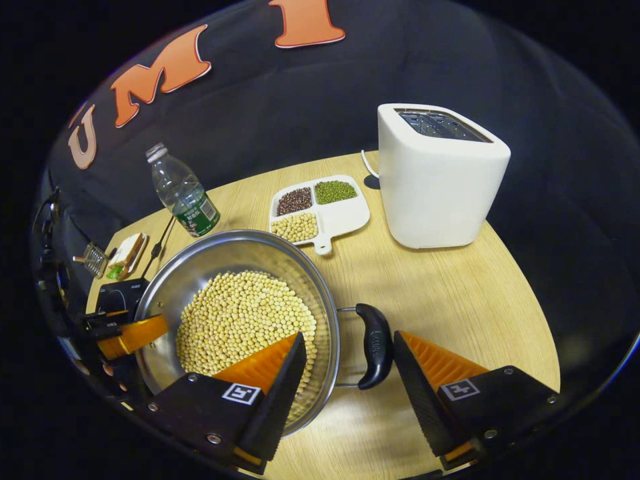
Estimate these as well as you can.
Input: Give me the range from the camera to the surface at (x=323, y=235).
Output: 0.279 m
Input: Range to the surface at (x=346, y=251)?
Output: 0.273 m
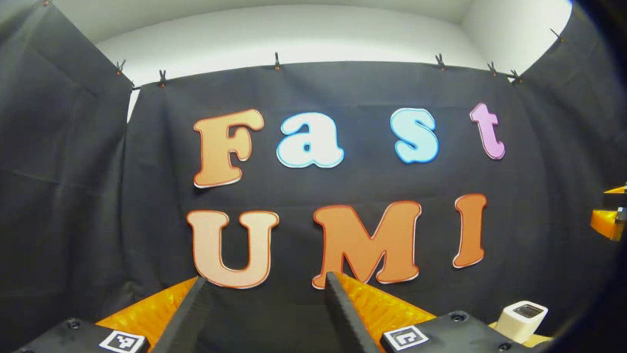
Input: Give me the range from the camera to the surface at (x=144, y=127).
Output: 0.659 m
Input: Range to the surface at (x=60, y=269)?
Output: 0.334 m
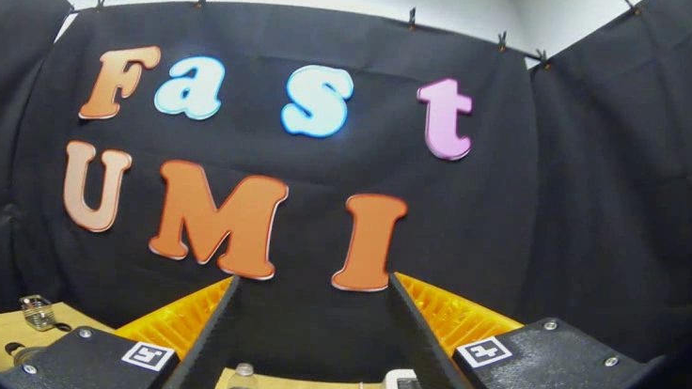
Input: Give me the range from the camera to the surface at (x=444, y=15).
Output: 1.093 m
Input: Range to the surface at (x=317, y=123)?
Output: 0.535 m
